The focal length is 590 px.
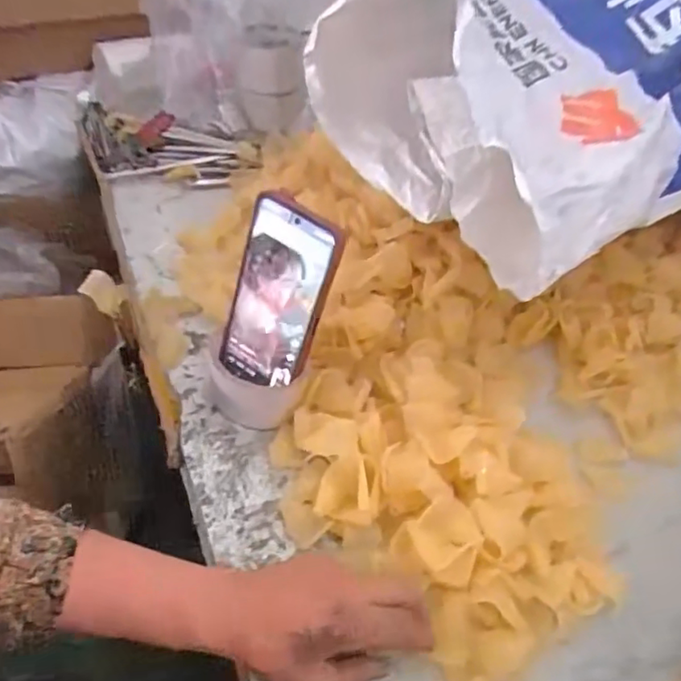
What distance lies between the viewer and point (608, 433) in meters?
0.535

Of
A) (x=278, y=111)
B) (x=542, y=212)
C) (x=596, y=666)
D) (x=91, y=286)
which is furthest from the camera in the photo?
(x=278, y=111)

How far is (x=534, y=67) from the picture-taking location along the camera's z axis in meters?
0.581

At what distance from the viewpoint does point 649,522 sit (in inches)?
19.50

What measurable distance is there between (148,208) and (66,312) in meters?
0.250

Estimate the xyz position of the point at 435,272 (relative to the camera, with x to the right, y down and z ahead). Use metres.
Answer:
(0.088, -0.061, 0.576)

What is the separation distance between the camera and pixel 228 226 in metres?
0.644

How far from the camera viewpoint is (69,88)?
85.4 cm

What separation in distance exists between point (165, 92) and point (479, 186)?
43.7 cm

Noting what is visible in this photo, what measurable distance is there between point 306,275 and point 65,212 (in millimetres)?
559

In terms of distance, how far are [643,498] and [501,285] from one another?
219mm

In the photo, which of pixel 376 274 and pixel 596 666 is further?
pixel 376 274

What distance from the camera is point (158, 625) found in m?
0.331

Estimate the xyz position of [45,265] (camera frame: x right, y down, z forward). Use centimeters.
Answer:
(-37.2, -9.1, 73.9)

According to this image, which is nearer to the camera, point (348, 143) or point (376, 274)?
point (376, 274)

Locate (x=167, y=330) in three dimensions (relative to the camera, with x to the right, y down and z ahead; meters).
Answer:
(-0.166, -0.007, 0.557)

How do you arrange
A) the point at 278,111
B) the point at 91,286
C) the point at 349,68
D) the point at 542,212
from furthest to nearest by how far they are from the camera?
1. the point at 278,111
2. the point at 349,68
3. the point at 91,286
4. the point at 542,212

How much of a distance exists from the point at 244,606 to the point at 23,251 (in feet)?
1.964

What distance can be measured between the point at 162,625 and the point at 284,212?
286 millimetres

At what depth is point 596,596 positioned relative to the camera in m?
0.419

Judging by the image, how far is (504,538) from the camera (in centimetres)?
41.6

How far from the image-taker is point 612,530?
47.1cm

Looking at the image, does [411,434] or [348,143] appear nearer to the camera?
[411,434]
